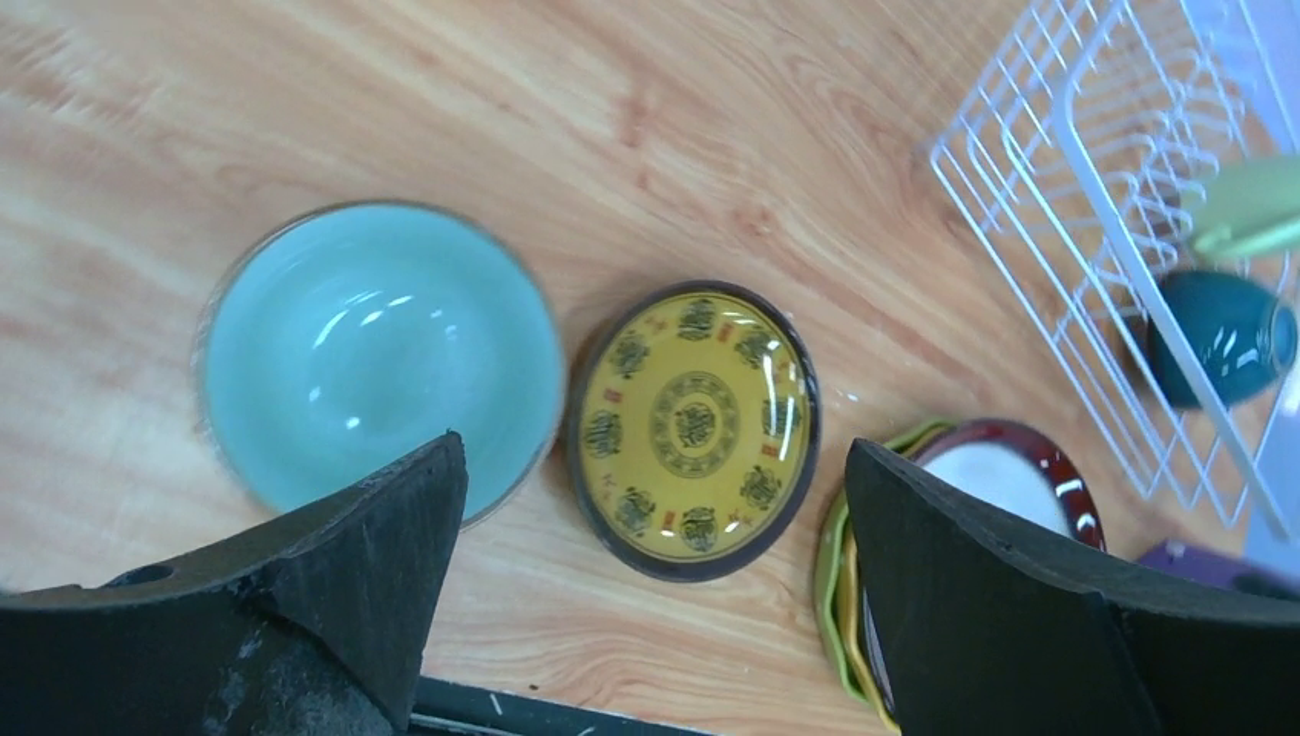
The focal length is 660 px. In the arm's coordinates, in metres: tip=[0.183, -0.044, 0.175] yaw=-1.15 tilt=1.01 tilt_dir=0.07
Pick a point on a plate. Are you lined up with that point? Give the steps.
Plate: pixel (692, 436)
Going straight down, the gripper lands at: (508, 425)
Gap right in the picture ≈ 0.109 m
Gap up in the picture ≈ -0.009 m
Picture right, in the arm's axes = (cos(yaw), sin(yaw)) = (cos(-1.15), sin(-1.15)) = (0.408, -0.913)
Picture up, in the arm's axes = (-sin(yaw), cos(yaw)) = (0.913, 0.408)
Move = gap right * picture right + gap up * picture up = 0.109 * (0.408, -0.913) + (-0.009) * (0.913, 0.408) = (0.036, -0.103) m
New position = tip + move = (0.183, -0.044) + (0.036, -0.103) = (0.219, -0.147) m
Length of the move = sqrt(0.036^2 + (-0.103)^2) = 0.109 m
Lined up (within 0.02 m)? 0.109 >= 0.02, so no
